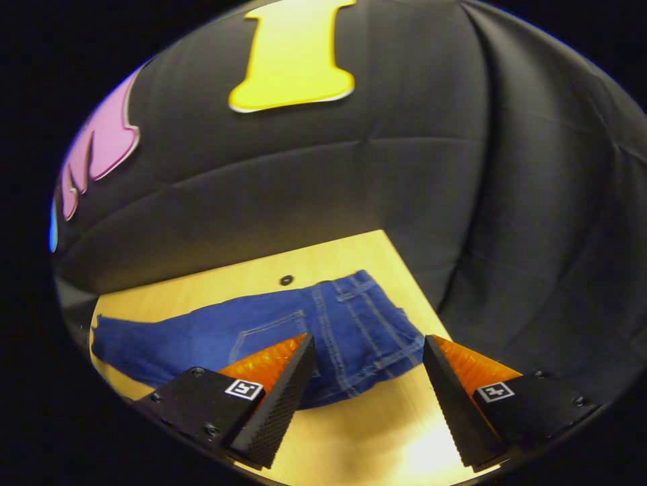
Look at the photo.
- How much distance separates the camera from point (457, 293)?
Options: 1.06 m | 0.32 m | 0.58 m
- 0.58 m
- Quick check: how far is point (528, 163) from point (522, 305)?
Options: 0.42 m | 0.61 m | 0.89 m
- 0.42 m
- Estimate how far from the lens point (457, 119) is.
Options: 0.84 m | 0.28 m | 0.49 m
- 0.28 m
- Give me the range from the camera to point (301, 135).
Options: 0.27 m | 0.54 m | 0.06 m | 0.13 m
- 0.27 m
- Along the viewing direction, how far away is point (528, 163)?
Options: 0.26 m | 0.18 m
- 0.26 m
- How much distance separates the camera from point (522, 305)?
Options: 1.15 m | 0.37 m | 0.65 m
- 0.37 m
